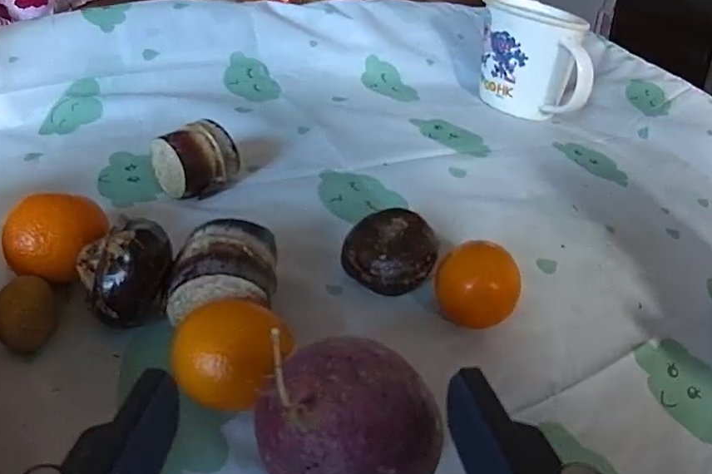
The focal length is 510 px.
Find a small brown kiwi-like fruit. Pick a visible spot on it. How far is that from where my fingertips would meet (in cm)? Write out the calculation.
Where the fingertips would meet: at (311, 380), depth ~ 13.1 cm
Small brown kiwi-like fruit: at (389, 251), depth ~ 20.6 cm
Ahead = object depth - fingertip depth = 20.6 - 13.1 = 7.5 cm
Right of the fingertips ~ 3.2 cm
Down from the fingertips ~ -3.3 cm
Distance = sqrt(ahead**2 + right**2 + down**2) = sqrt(7.5**2 + 3.2**2 + (-3.3)**2) = 8.8 cm
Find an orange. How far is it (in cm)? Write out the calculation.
Position in the image: (477, 284)
Opposite edges: (478, 241), (478, 328)
Span in pixels = 328 - 241 = 87 px
Actual span ~ 3.5 cm
Distance = focal length * actual span / span in pixels = 510 * 3.5 / 87 = 20.5 cm
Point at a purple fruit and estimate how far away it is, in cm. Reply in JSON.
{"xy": [352, 432], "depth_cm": 11.0}
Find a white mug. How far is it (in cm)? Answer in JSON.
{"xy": [532, 41], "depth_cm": 36.2}
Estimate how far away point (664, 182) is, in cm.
33.2
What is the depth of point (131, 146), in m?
0.309
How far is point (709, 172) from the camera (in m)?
0.333
